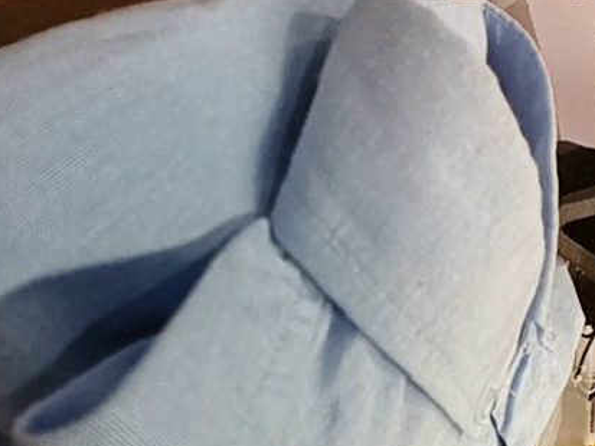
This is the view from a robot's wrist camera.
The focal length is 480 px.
The camera sees the blue cloth at pixel (232, 276) at a depth of 7.9 cm.
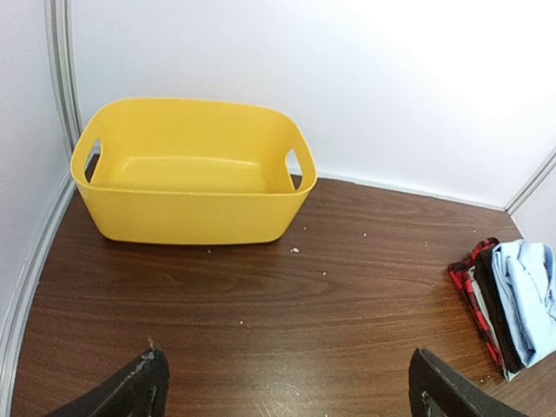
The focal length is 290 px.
The camera sees the spot at (373, 233) at a depth of 50.3 cm.
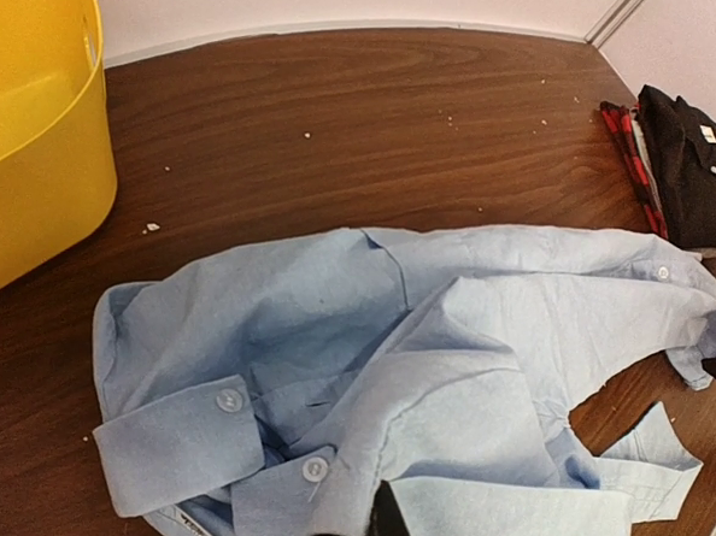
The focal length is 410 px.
The camera sees the black shirt at pixel (686, 155) at a depth of 39.9 cm.
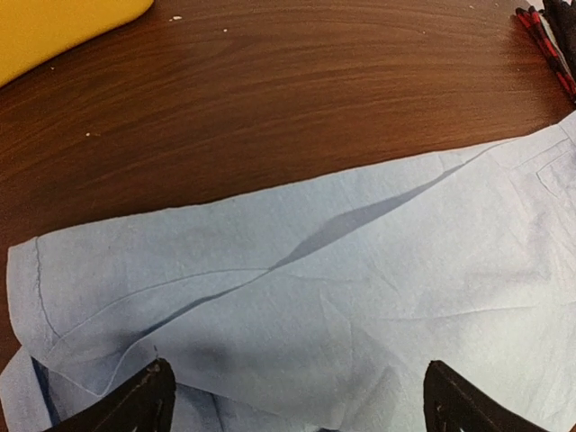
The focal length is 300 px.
The camera sees the spot at (60, 220) at a depth of 15.4 cm.
